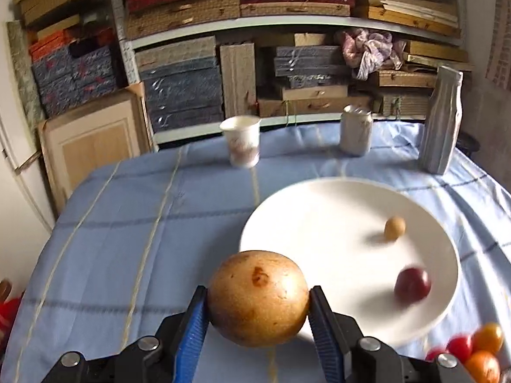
How wide should I open the fingers to get around the tan round fruit at column 258, row 290? Tell me briefly.
Something like 0.042 meters.
In terms of distance to the camera, which is greater: the tan round fruit at column 258, row 290 or the white oval plate? Answer in a sentence.
I think the white oval plate.
Compute the depth of the small brown fruit at column 393, row 229 in camera coordinates. Tell me briefly.
Estimated at 0.303 meters.
